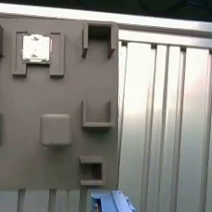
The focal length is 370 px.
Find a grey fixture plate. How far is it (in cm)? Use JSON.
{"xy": [39, 104], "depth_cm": 46.3}
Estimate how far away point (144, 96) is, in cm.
47.8
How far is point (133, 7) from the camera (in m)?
1.277
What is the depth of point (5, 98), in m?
0.460
